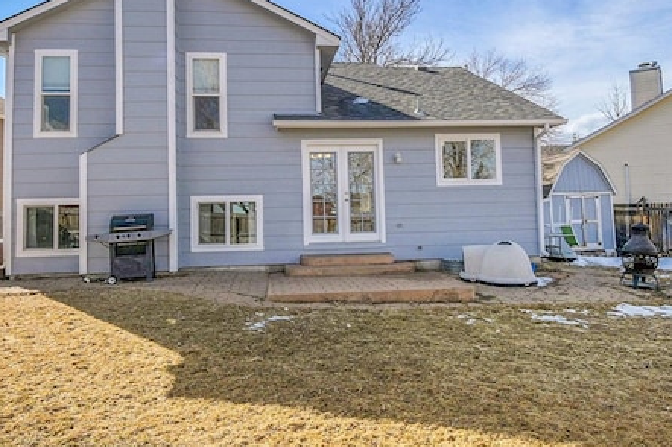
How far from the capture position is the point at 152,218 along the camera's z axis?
7916 millimetres

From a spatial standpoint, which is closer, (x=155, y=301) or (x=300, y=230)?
(x=155, y=301)

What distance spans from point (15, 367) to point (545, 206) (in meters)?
12.6

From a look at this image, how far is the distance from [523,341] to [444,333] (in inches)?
31.4

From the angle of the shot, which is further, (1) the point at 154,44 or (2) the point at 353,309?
(1) the point at 154,44

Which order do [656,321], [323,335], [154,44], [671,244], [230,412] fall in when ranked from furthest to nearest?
[671,244]
[154,44]
[656,321]
[323,335]
[230,412]

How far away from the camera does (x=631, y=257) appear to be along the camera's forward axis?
8221 millimetres

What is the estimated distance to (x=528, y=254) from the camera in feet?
31.0

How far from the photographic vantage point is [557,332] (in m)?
5.31

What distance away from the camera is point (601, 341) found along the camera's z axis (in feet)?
16.4

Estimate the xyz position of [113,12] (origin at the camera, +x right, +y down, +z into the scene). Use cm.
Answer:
(-431, -408, 825)

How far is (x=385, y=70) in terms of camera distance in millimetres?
11910

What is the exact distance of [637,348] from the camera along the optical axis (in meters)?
4.77

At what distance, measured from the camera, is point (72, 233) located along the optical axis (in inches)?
327

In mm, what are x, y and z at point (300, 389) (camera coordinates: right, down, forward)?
(-280, 1256, 3525)

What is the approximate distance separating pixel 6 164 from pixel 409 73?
9.34 meters

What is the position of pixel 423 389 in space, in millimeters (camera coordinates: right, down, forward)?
(657, 1256, 3578)

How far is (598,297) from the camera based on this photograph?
711 centimetres

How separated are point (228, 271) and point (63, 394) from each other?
535 centimetres

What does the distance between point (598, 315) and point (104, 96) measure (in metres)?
8.88

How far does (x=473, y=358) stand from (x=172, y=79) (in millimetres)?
6871

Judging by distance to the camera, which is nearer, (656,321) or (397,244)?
(656,321)

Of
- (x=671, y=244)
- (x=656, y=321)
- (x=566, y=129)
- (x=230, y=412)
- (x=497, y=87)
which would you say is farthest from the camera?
(x=566, y=129)
